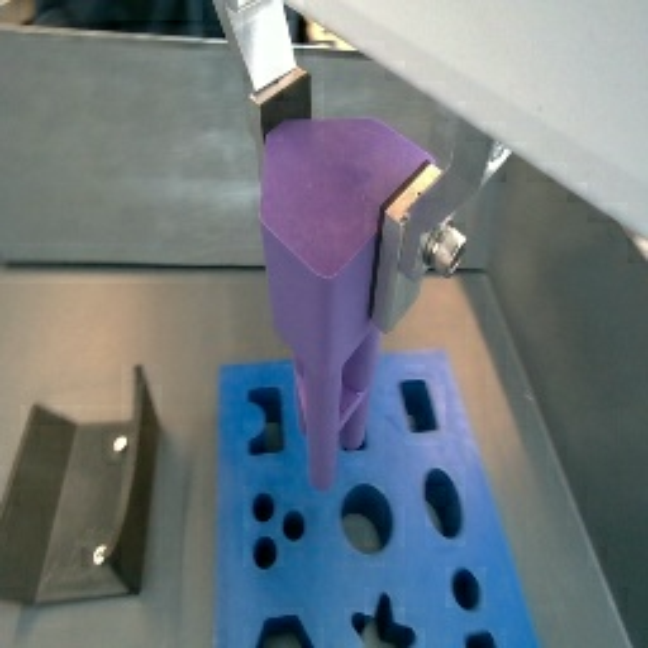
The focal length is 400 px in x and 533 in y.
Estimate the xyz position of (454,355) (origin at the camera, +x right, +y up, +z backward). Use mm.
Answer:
(165, -28, -473)

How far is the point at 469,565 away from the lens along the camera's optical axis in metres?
0.306

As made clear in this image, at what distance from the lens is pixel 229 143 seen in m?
0.496

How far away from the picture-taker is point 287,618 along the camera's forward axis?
0.283 metres

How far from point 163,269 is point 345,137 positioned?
421 millimetres

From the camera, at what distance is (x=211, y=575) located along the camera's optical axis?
1.089 ft

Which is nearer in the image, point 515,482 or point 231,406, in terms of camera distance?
point 231,406

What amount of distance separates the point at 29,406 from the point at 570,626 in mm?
526

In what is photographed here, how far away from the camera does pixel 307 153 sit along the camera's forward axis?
0.126m

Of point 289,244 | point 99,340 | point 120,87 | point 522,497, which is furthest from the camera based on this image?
point 120,87

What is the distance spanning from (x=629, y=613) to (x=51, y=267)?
25.92 inches

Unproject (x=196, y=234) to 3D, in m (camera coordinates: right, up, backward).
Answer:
(-0.152, 0.085, -0.498)

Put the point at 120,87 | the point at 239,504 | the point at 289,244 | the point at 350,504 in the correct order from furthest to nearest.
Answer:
the point at 120,87 → the point at 350,504 → the point at 239,504 → the point at 289,244

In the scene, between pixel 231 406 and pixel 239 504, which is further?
pixel 231 406

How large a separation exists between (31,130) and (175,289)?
224 millimetres

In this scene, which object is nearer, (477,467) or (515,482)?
(477,467)

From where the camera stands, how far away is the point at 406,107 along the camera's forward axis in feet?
1.687

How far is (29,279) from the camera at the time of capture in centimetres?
47.1

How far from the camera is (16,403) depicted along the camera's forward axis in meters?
0.392

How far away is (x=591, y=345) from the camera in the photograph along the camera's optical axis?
389 millimetres

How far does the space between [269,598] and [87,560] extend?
0.160 meters

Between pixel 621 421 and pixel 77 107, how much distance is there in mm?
639

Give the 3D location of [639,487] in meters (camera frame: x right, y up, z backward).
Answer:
(0.279, -0.106, -0.338)
